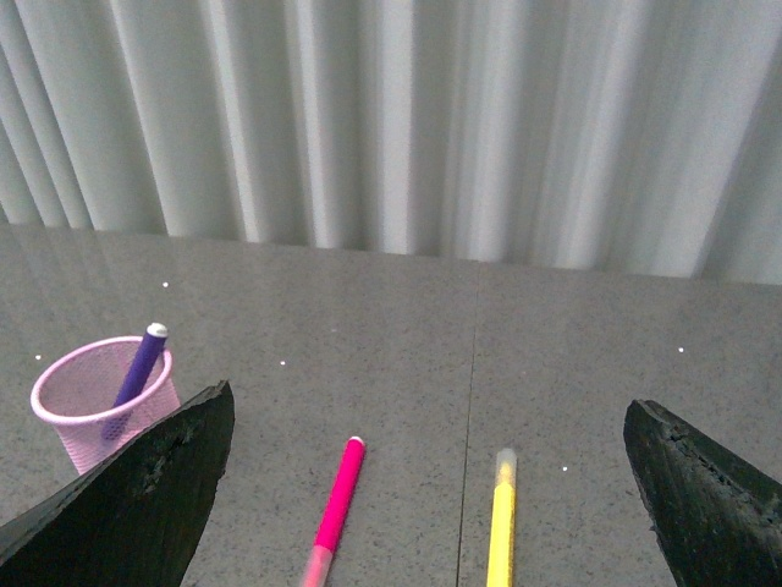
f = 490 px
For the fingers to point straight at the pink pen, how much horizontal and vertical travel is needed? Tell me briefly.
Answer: Move 4.7 cm to the left and 22.8 cm down.
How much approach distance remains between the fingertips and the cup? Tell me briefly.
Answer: Something like 21.2 cm.
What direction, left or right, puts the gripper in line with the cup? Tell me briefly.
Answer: Should be left.
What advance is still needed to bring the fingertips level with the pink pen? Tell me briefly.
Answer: Around 15.1 cm forward.
